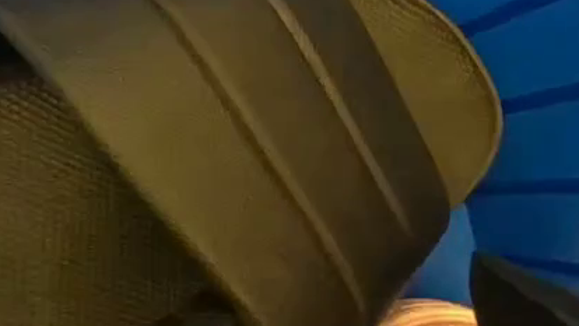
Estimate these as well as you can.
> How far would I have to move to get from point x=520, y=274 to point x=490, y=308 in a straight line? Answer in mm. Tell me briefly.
Around 10 mm, point to point.
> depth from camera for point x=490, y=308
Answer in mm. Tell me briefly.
90 mm, roughly.
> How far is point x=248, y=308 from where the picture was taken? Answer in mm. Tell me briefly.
Roughly 82 mm.
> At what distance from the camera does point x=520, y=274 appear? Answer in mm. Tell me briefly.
Around 85 mm.
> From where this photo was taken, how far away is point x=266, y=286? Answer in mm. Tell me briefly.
Point x=266, y=286 sits about 89 mm away.
